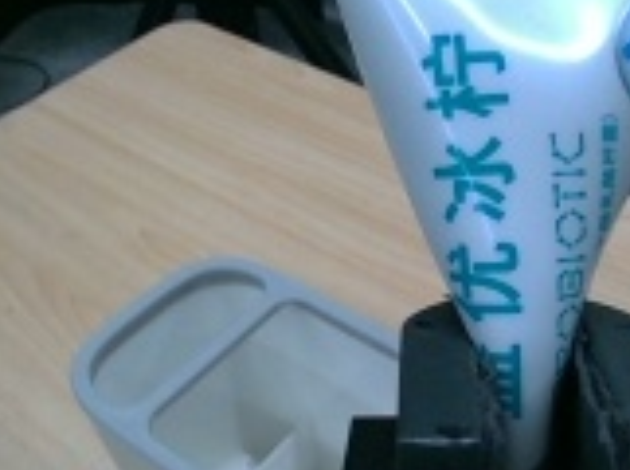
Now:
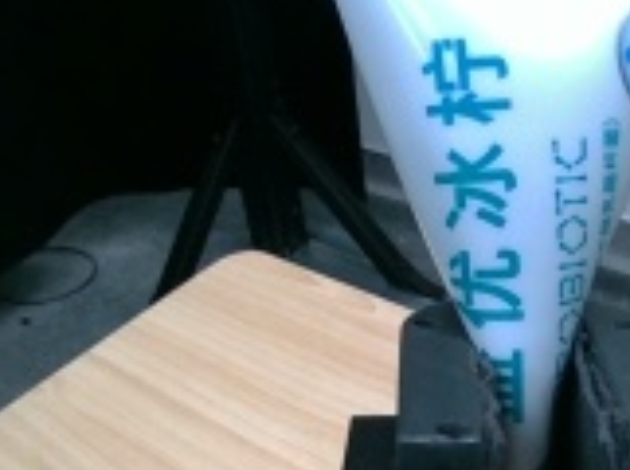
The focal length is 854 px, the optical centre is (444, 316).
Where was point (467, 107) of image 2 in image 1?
moved
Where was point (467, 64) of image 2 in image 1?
moved
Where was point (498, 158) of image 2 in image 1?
moved
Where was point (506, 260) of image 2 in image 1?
moved
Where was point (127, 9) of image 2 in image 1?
out of view
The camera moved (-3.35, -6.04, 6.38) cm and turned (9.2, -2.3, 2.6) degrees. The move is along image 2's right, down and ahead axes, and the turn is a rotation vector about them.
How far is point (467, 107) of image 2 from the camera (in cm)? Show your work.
Same point in image 1: it moved, so can't triangulate
Depth: about 7.9 cm
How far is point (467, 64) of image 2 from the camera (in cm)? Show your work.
Same point in image 1: it moved, so can't triangulate
Depth: about 7.7 cm
